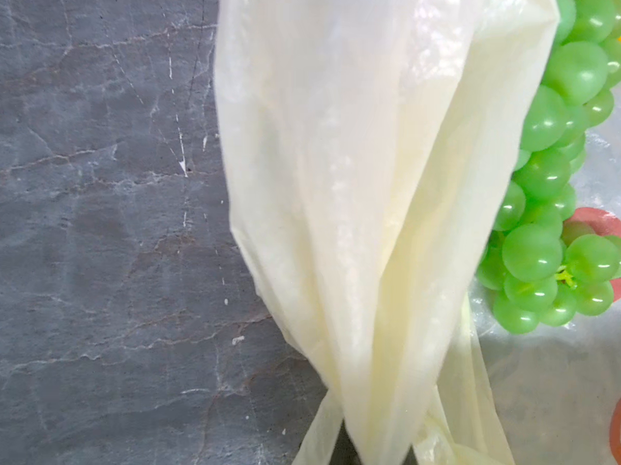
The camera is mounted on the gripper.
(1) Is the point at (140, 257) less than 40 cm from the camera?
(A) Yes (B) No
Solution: A
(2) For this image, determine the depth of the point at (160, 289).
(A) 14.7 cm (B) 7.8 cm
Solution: A
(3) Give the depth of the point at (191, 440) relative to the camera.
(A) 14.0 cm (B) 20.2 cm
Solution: A
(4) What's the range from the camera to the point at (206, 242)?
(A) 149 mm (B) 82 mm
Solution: A
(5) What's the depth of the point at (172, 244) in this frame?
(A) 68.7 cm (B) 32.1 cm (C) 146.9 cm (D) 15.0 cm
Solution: D
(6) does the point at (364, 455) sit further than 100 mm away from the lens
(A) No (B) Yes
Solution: A
